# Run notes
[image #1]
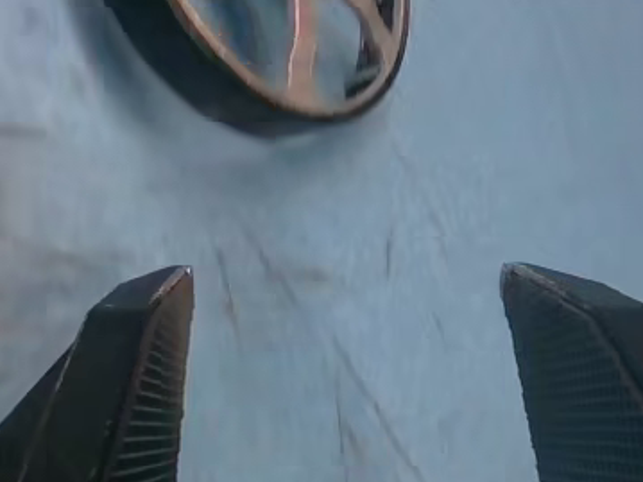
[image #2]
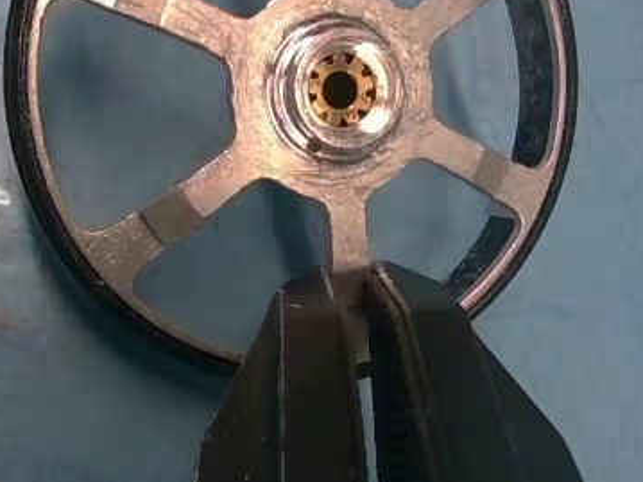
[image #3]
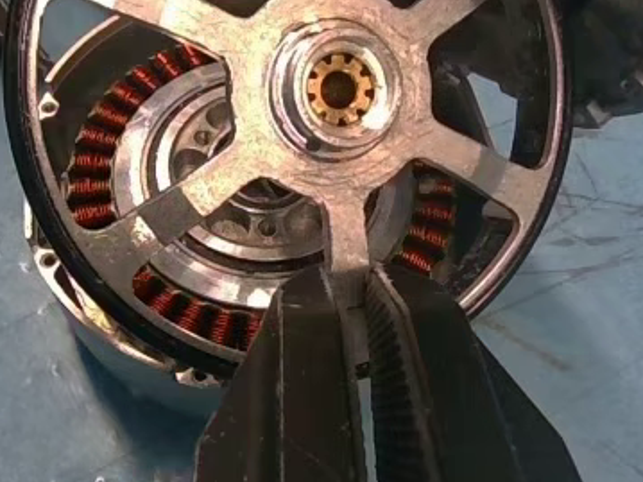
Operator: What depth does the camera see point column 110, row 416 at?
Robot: approx. 6.0 inches
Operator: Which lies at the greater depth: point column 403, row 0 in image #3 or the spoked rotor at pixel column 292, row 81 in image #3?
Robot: point column 403, row 0 in image #3
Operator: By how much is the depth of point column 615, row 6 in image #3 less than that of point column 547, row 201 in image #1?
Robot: 4.7 inches
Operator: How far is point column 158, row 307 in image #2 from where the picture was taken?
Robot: approx. 4.5 inches
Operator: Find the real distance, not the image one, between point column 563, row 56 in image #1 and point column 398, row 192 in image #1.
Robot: approx. 4.2 inches
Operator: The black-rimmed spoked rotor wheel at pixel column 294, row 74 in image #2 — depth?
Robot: approx. 3.7 inches
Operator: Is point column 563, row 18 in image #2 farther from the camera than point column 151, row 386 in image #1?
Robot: yes
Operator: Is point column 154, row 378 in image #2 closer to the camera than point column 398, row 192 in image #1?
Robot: yes
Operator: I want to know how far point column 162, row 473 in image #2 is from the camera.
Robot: approx. 4.4 inches
